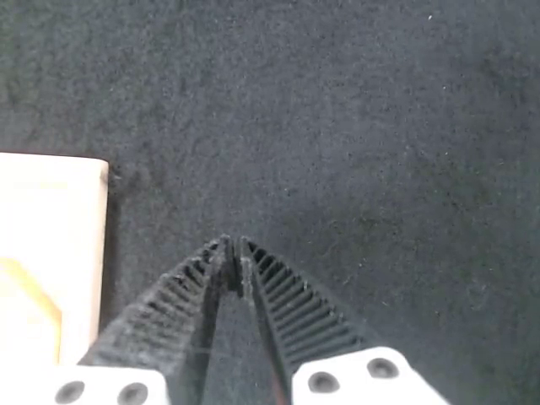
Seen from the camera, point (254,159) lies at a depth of 154 mm.
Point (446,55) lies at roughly 160 mm from the camera.
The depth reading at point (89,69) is 154 mm.
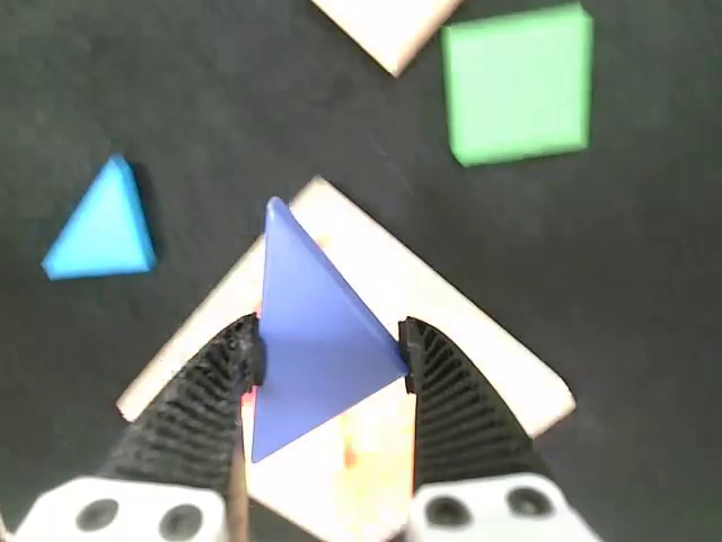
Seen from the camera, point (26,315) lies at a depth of 186 mm.
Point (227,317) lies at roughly 179 mm from the camera.
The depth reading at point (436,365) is 112 mm.
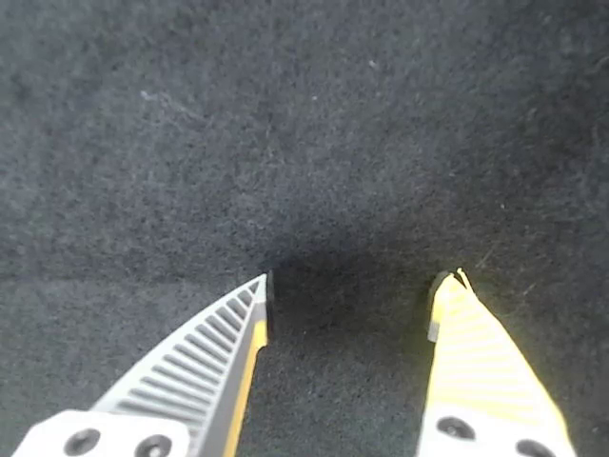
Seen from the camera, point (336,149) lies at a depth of 109 mm.
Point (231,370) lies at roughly 89 mm from the camera.
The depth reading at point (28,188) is 115 mm.
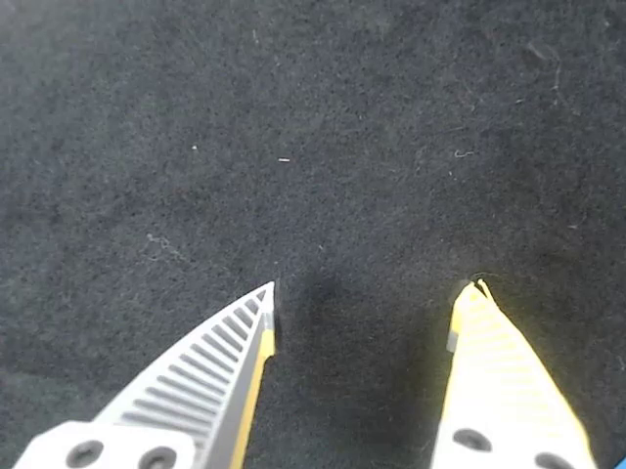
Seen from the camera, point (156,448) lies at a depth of 70 mm.
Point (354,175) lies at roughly 142 mm from the camera.
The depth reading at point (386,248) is 144 mm.
